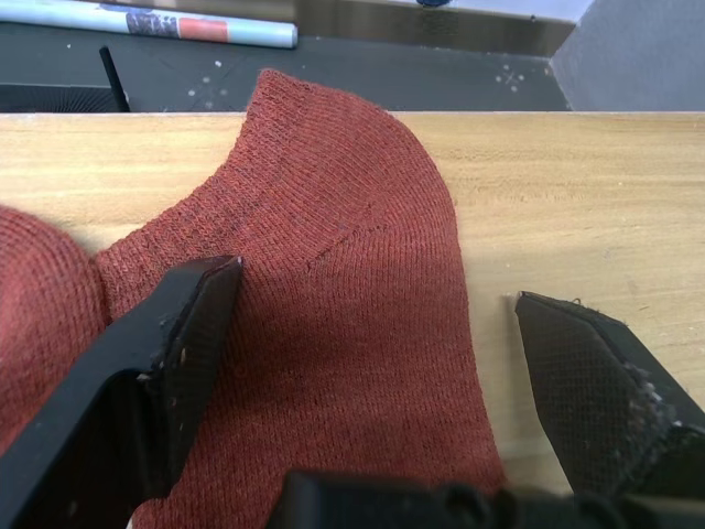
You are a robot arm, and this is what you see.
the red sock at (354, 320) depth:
104 millimetres
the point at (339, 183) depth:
118 millimetres
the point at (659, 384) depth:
66 millimetres
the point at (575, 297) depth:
123 millimetres
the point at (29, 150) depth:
114 millimetres
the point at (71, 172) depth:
113 millimetres
